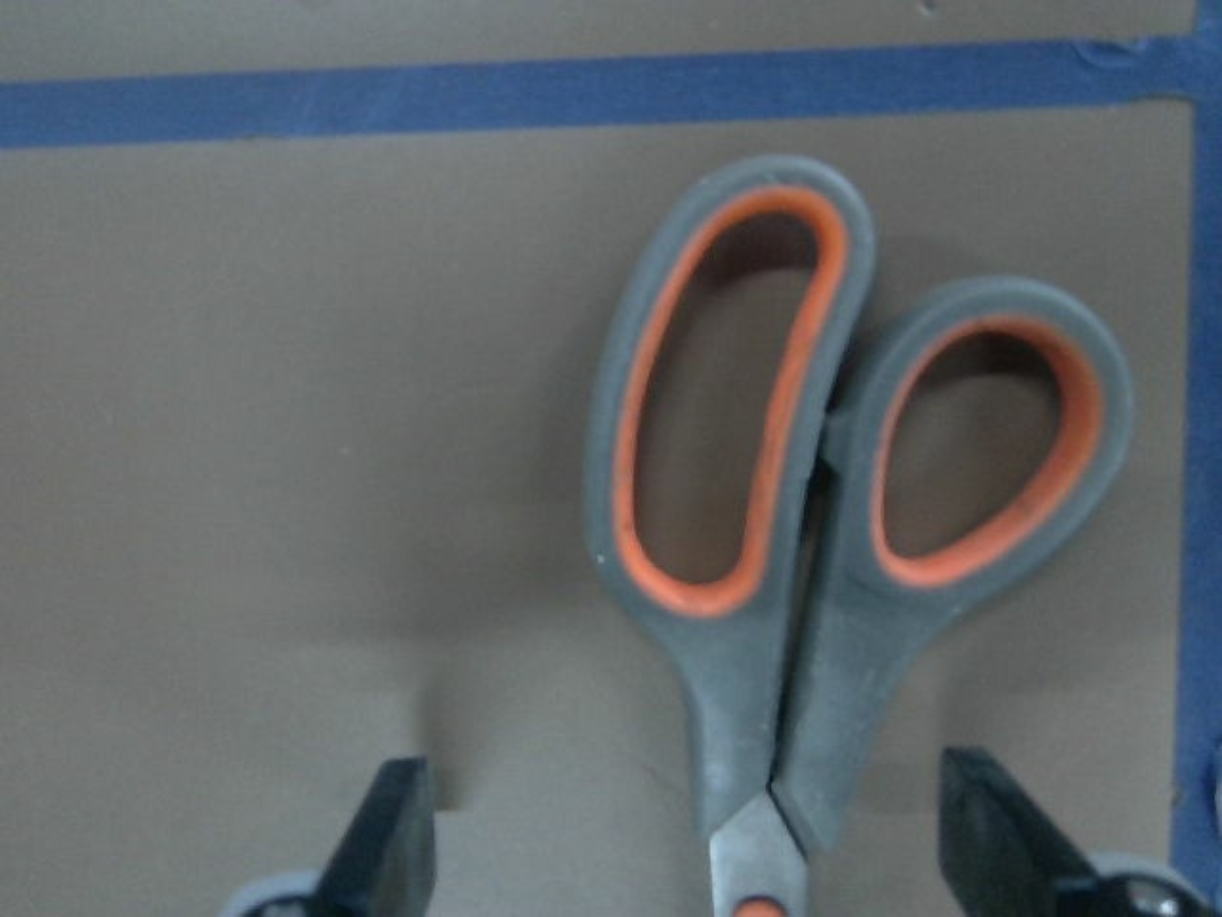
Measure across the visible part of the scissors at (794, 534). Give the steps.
True span ≈ 6.5 cm
Edges: (594, 392), (935, 635)
Apparent span = √((935 - 594)² + (635 - 392)²) = 419 px
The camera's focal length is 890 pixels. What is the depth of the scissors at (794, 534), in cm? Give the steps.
Depth = focal length × true span / apparent span = 890 × 6.5 / 419 = 13.8 cm
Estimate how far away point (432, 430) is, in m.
0.14
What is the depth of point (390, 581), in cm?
14.7
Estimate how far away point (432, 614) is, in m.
0.15
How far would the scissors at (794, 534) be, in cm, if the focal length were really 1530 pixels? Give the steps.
Depth = focal length × true span / apparent span = 1530 × 6.5 / 419 = 23.7 cm
